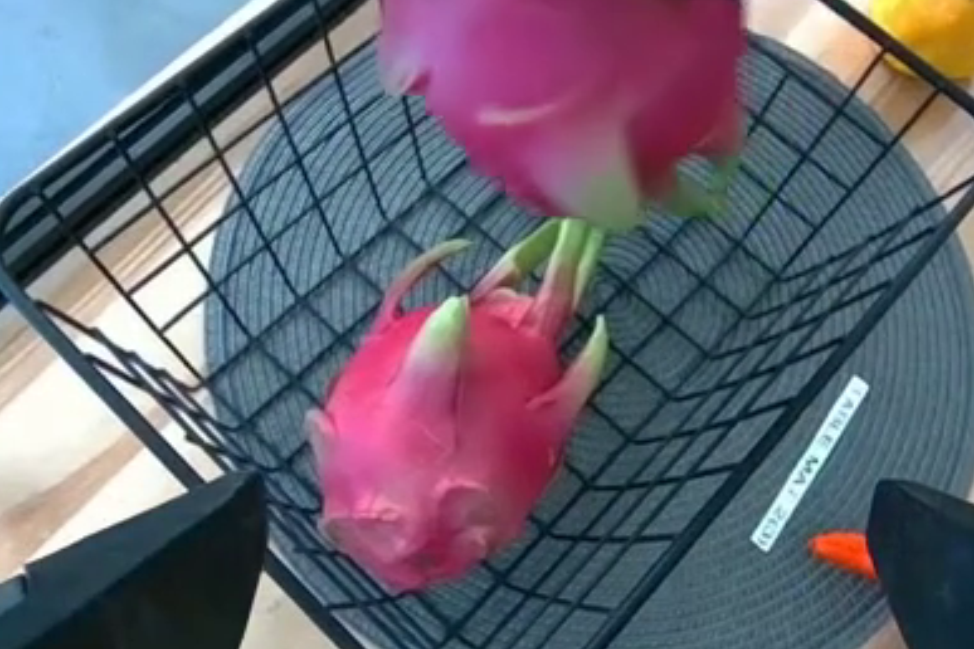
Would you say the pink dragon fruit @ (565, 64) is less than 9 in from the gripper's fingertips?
yes
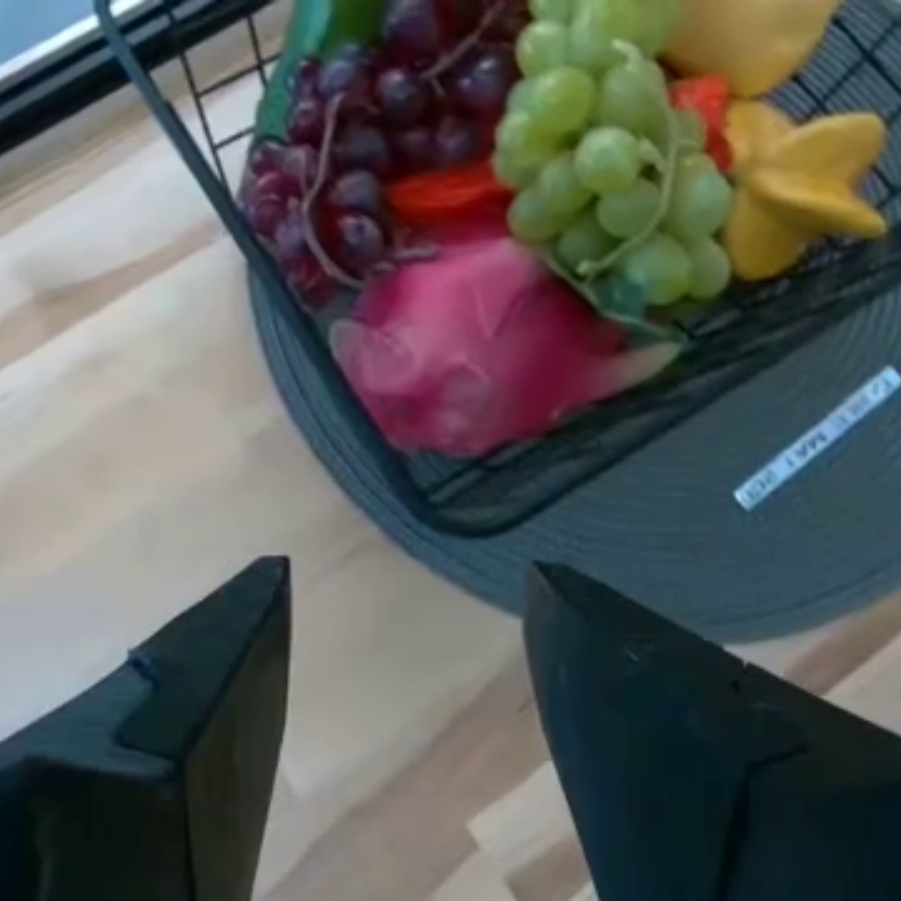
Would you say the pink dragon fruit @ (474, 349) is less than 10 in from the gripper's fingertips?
yes
